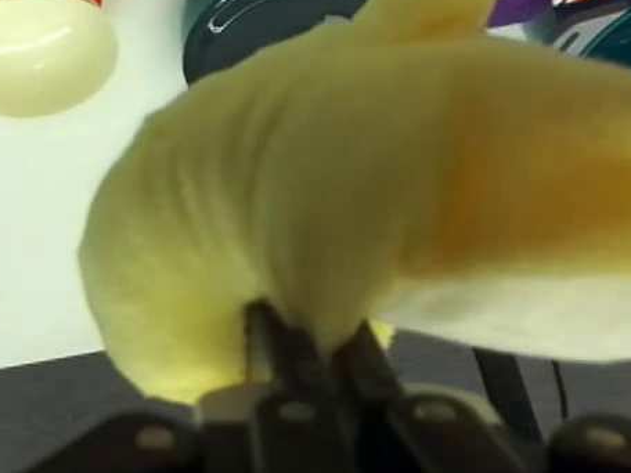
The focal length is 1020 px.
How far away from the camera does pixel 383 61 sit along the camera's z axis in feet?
0.558

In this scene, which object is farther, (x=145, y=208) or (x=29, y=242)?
(x=29, y=242)

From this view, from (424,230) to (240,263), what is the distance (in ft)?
0.095

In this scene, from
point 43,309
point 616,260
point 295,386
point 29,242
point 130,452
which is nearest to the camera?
point 130,452

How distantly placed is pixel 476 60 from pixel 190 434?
80mm

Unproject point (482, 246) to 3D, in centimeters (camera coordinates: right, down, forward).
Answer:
(2.4, 0.2, 15.7)

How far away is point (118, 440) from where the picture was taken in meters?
0.117

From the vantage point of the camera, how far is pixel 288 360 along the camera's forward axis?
0.480 ft

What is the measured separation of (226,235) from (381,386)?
3.8 cm

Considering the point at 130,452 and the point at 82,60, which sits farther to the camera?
the point at 82,60

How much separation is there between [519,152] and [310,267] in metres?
0.035

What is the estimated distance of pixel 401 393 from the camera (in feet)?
0.456

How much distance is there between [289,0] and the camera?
47.3 centimetres

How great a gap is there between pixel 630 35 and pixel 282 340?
464 mm

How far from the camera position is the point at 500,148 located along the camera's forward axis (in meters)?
0.160

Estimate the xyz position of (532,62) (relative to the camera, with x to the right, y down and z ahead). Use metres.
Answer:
(0.033, -0.027, 0.168)

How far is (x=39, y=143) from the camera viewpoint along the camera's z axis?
21.82 inches

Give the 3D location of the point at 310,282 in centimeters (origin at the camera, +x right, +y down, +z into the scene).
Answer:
(-0.1, 0.7, 15.6)

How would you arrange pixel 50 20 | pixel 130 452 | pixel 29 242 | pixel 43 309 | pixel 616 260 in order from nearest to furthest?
pixel 130 452, pixel 616 260, pixel 50 20, pixel 29 242, pixel 43 309

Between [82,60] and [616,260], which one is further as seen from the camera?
[82,60]

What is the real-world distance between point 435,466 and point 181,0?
0.409m

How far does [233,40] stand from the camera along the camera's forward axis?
48.6 cm

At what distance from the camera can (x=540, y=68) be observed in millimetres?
167
